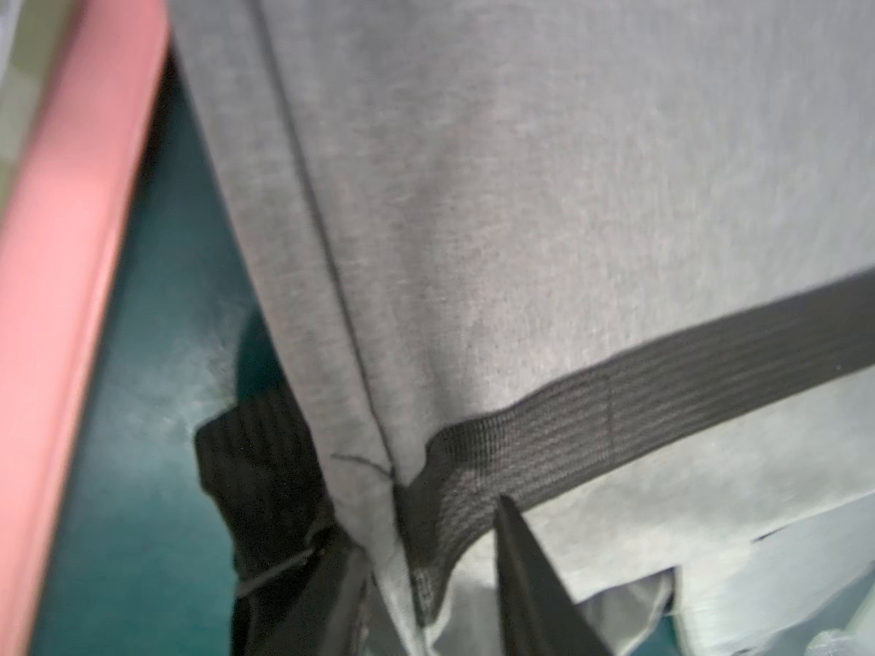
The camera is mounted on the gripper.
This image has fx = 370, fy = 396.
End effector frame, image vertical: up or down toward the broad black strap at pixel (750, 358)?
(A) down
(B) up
(B)
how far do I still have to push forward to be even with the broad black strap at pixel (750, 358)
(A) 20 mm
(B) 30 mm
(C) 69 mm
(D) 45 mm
(D)
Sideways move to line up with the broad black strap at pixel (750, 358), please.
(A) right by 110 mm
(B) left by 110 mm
(A)
